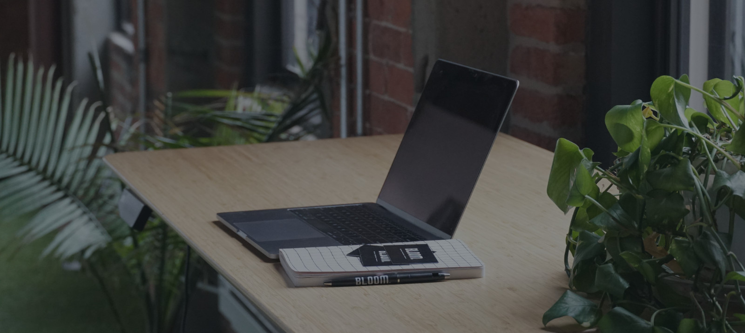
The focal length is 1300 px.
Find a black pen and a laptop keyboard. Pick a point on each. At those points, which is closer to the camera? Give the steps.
Black pen: at (387, 278), depth ≈ 139.9 cm
Laptop keyboard: at (355, 225), depth ≈ 160.1 cm
Comparison: 139.9 < 160.1
Answer: black pen
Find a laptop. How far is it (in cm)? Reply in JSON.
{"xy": [409, 178], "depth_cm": 168.2}
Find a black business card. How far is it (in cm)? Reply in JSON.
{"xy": [409, 254], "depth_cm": 144.1}
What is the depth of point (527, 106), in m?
2.259
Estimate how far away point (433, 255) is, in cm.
144.1
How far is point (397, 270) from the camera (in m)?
1.405
